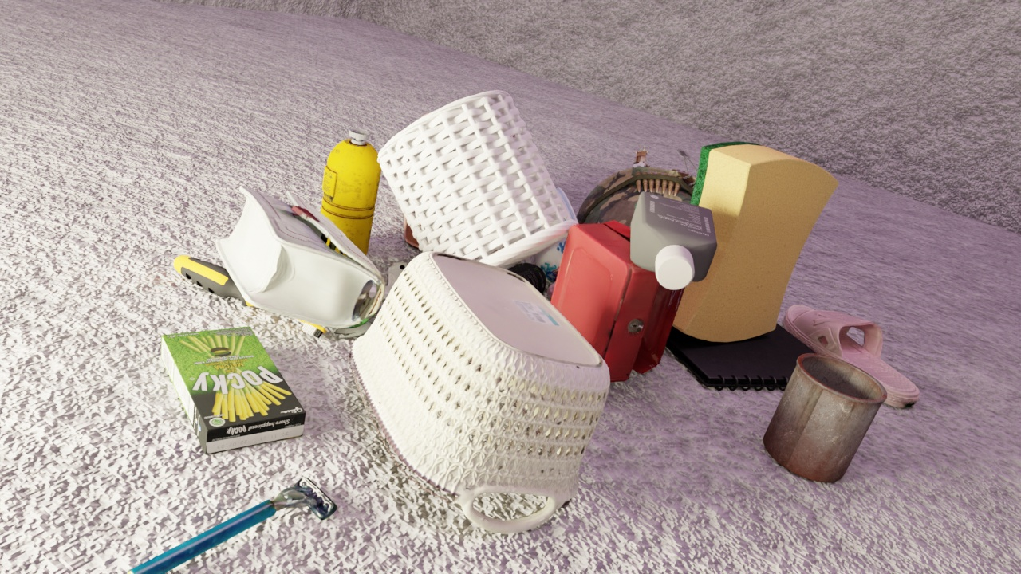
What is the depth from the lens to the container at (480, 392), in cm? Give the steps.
Opposite edges: (384, 300), (576, 492)
Real span across the line of sight ≈ 24.1 cm
Apparent span = √((576 − 384)² + (492 − 300)²) = 272 px
Focal length ≈ 730 px
Distance = focal length × real span ÷ apparent span = 730 × 24.1 ÷ 272 = 64.7 cm
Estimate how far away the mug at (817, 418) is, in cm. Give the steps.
Opposite edges: (849, 363), (793, 474)
Real span across the line of sight ≈ 13.2 cm
Apparent span = √((849 − 793)² + (474 − 363)²) = 124 px
Distance = focal length × real span ÷ apparent span = 730 × 13.2 ÷ 124 = 77.7 cm
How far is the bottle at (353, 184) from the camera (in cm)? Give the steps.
Opposite edges: (363, 133), (346, 237)
Real span across the line of sight ≈ 13.8 cm
Apparent span = √((363 − 346)² + (237 − 133)²) = 105 px
Distance = focal length × real span ÷ apparent span = 730 × 13.8 ÷ 105 = 95.9 cm
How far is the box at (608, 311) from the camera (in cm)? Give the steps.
Opposite edges: (567, 236), (661, 358)
Real span across the line of sight ≈ 17.9 cm
Apparent span = √((661 − 567)² + (358 − 236)²) = 154 px
Distance = focal length × real span ÷ apparent span = 730 × 17.9 ÷ 154 = 84.9 cm
